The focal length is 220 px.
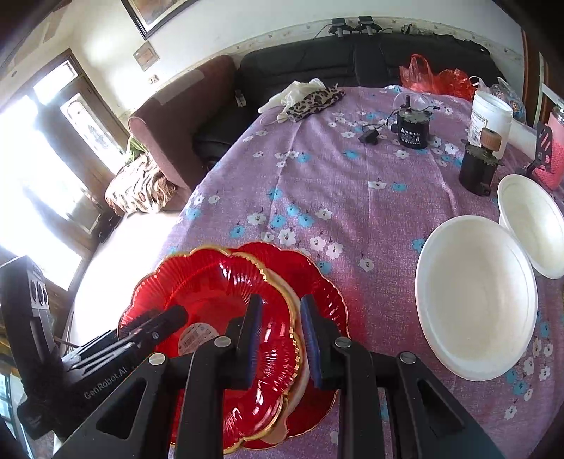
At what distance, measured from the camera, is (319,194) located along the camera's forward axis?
29.1 cm

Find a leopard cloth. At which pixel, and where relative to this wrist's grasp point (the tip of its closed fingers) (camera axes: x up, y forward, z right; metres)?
(313, 100), offset (0.374, 0.298, 0.082)

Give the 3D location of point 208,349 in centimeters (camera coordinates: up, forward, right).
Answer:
(-3.9, 7.1, -2.6)

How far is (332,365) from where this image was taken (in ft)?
0.223

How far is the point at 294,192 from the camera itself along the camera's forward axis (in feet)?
1.005

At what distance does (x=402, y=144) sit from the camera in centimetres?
29.8

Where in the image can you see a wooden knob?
(490, 139)

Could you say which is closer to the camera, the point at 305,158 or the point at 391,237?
the point at 391,237

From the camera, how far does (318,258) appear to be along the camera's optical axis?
244 millimetres

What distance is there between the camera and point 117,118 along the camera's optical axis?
6.680ft

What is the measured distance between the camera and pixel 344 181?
0.290 metres

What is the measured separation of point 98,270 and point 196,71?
2.253 meters

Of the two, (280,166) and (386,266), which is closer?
(386,266)

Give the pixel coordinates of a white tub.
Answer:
(491,117)

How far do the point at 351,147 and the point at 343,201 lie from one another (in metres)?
0.128

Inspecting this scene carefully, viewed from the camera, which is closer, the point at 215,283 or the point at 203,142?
the point at 215,283

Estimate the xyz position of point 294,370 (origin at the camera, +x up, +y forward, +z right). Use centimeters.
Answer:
(-7.0, 10.4, 0.9)

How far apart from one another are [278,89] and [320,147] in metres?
1.185

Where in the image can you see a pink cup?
[555, 151]

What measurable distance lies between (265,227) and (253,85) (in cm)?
143.6

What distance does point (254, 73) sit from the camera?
1.160 m
